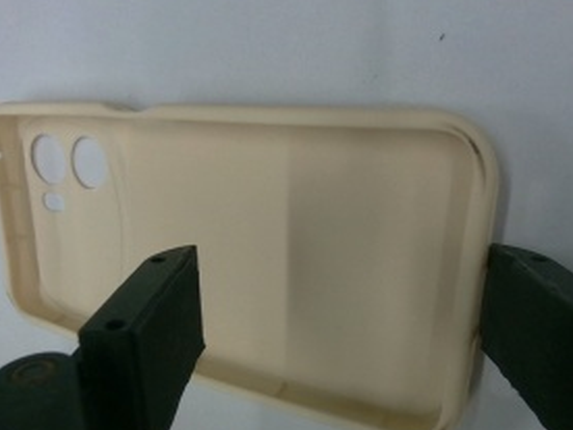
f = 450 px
Question: how wide would u say the beige case at pixel x=329, y=200 is
Reply in plain English.
Answer: Looks like 83 millimetres.

Question: How far is the beige case at pixel x=329, y=200 from where the picture was taken? Reply in plain English.
Answer: Roughly 117 millimetres from the viewpoint.

